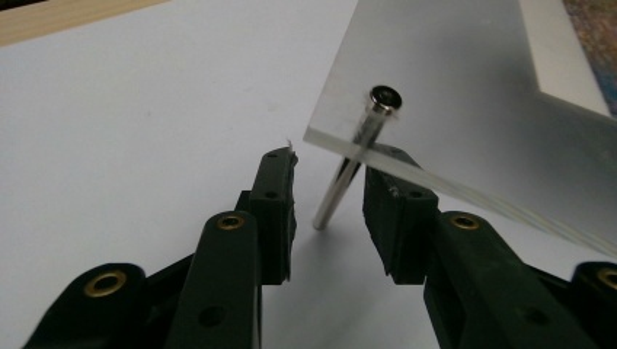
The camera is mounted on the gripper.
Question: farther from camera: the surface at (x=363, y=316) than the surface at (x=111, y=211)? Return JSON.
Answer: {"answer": false}

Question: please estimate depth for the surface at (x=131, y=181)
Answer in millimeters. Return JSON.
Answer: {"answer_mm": 140}

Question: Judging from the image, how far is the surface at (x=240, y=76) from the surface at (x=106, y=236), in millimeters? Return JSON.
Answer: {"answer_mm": 111}

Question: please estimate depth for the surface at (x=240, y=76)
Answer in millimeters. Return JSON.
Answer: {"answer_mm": 187}

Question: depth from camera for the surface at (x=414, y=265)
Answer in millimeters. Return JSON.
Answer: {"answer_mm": 79}

